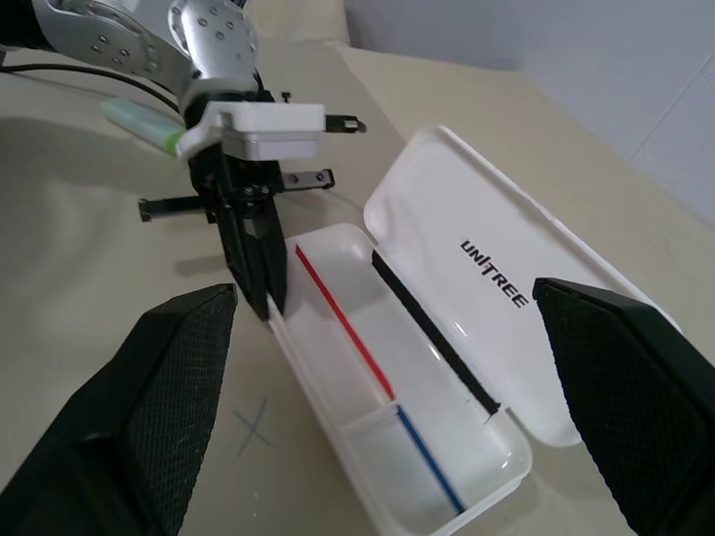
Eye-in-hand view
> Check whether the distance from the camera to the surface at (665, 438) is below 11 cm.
Yes.
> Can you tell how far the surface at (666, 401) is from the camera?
6.1 cm.
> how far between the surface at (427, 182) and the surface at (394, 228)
4.3 cm.
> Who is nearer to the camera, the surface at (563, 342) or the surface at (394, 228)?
The surface at (563, 342).
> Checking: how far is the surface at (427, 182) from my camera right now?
31.4 cm.
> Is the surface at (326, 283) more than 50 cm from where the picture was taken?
No.
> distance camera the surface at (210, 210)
28.9 cm.
